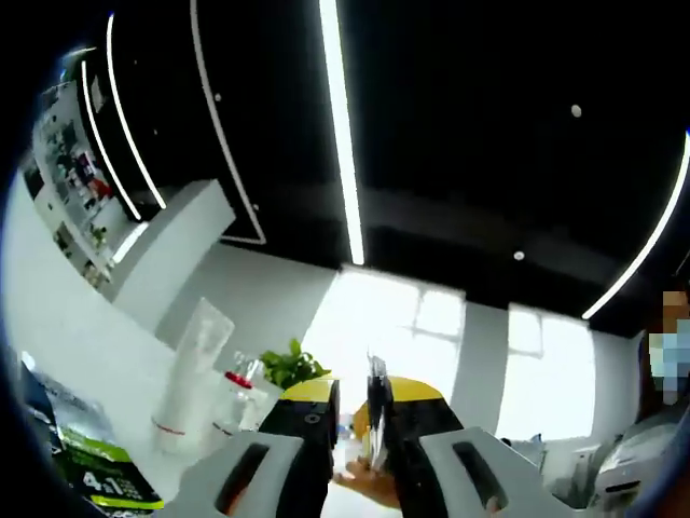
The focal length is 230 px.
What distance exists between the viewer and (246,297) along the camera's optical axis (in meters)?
3.022

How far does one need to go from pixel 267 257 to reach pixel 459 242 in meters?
2.805

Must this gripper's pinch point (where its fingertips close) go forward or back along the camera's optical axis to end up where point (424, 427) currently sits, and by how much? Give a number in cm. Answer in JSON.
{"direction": "back", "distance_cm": 6.4}

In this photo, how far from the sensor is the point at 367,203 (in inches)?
95.87

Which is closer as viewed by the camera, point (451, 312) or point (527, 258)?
point (527, 258)

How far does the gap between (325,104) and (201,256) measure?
8.031ft

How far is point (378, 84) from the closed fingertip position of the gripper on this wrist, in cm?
208.8

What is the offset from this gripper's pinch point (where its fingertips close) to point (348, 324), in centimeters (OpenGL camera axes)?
(-9.3, -58.5, -268.1)

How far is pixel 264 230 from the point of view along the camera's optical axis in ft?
10.818

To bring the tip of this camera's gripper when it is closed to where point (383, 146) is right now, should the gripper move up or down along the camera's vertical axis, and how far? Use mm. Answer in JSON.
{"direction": "up", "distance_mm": 1219}

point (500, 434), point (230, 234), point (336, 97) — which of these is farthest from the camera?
point (230, 234)

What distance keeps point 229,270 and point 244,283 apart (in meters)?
0.470

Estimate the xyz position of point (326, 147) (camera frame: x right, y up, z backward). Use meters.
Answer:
(-0.305, 1.263, -2.044)

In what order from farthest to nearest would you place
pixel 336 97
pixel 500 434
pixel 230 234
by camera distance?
pixel 230 234 → pixel 500 434 → pixel 336 97

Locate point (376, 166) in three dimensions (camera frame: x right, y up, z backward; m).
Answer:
(0.198, 1.034, -2.057)

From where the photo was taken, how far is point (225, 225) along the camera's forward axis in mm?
2936

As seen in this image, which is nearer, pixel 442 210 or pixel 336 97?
pixel 336 97

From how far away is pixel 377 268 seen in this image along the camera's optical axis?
3.187 metres

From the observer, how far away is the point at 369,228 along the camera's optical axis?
2.698m

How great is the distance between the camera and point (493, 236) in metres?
2.182

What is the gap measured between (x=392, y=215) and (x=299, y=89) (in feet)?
5.523

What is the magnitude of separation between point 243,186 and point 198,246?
39.74 inches

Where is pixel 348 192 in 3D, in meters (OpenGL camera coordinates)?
(-0.073, 0.762, -2.081)

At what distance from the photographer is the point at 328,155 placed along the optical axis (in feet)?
6.947

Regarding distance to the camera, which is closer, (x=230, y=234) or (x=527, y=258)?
(x=527, y=258)

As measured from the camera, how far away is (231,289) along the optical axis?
10.195 feet

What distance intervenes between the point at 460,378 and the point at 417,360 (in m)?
0.570
